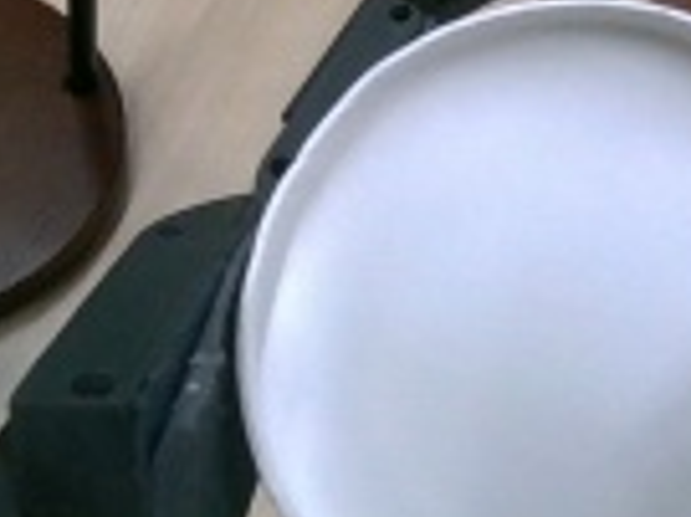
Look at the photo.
Identify the one closer to the camera: the point at [84, 74] or the point at [412, 365].

The point at [412, 365].

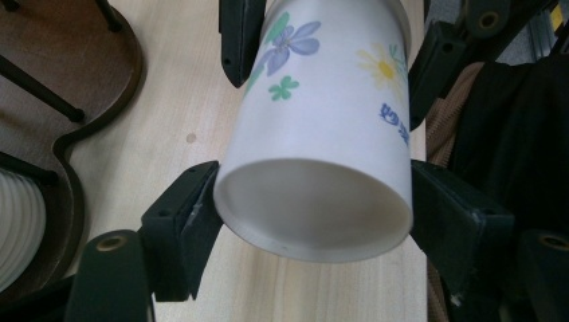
Identify the one closer to the camera: the point at [43, 201] or the point at [322, 65].

The point at [322, 65].

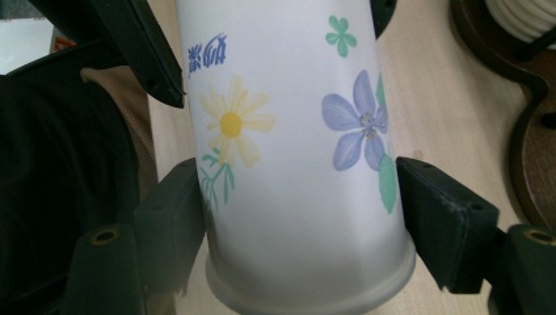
Identify the one closer to the camera: the point at [38, 301] or the point at [122, 78].

The point at [38, 301].

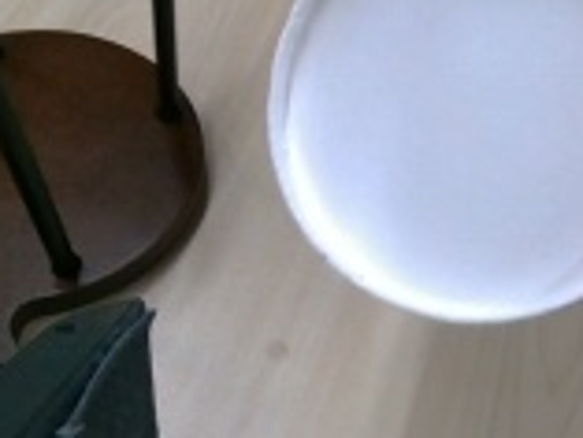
Identify the one closer to the camera: the point at [72, 306] or the point at [98, 335].

The point at [98, 335].

